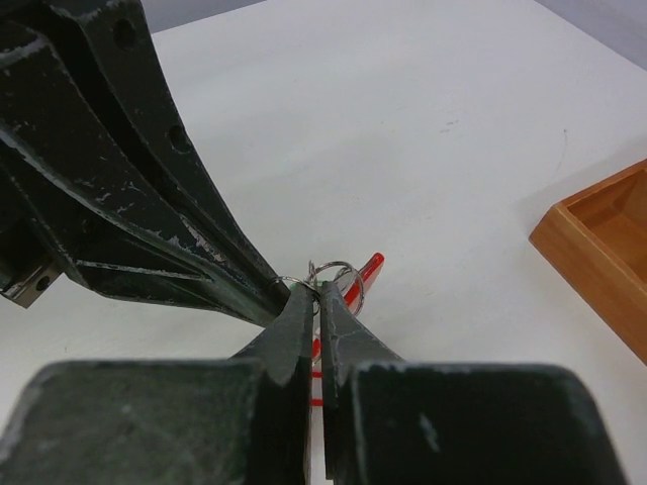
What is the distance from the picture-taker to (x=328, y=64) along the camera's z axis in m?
0.465

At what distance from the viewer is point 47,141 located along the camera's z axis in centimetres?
9.2

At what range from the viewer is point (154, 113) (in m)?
0.116

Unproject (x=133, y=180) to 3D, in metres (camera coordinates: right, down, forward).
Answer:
(-0.054, -0.018, 0.113)

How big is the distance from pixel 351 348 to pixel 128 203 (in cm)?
7.5

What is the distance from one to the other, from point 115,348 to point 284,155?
0.225m

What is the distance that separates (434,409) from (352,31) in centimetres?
54.9

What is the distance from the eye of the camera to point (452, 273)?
315mm

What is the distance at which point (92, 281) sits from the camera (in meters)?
0.150

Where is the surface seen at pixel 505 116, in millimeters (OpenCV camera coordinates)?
(190, -132, 407)

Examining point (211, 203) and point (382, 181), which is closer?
point (211, 203)

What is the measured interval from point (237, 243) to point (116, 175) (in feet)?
0.147

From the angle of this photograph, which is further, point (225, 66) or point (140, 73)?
point (225, 66)

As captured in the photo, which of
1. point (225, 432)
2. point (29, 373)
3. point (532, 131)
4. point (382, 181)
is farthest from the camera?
point (532, 131)

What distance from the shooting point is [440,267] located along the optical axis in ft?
1.044

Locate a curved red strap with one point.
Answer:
(368, 274)

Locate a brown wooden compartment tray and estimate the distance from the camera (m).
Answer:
(591, 253), 0.273 m

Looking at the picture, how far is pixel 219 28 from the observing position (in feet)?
1.688

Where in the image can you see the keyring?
(340, 278)

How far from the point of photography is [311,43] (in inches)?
19.25
